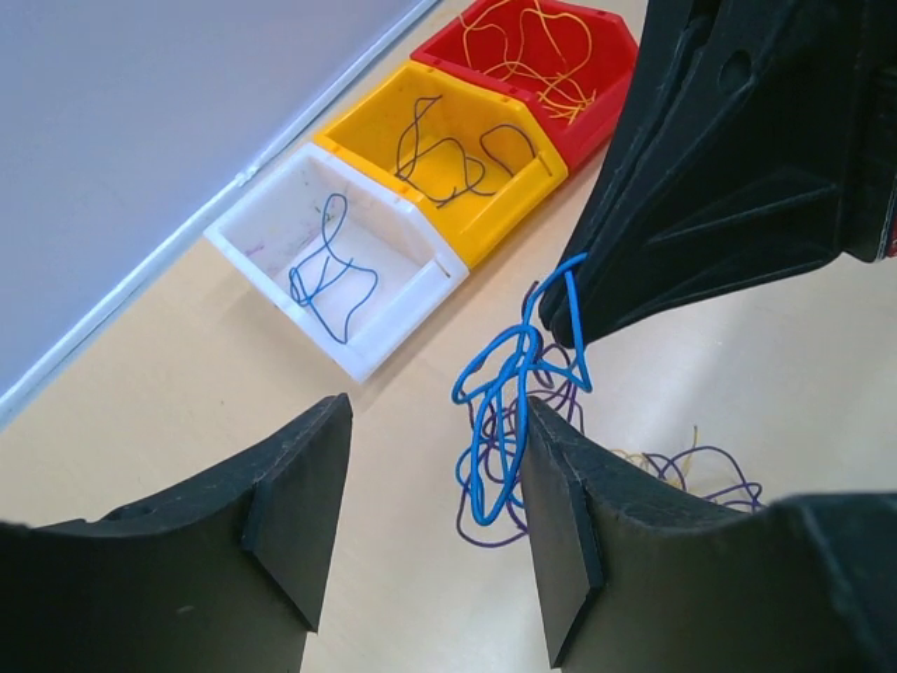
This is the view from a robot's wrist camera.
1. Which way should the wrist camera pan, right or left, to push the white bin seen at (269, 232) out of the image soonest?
Right
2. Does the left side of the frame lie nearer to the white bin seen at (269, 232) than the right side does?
Yes
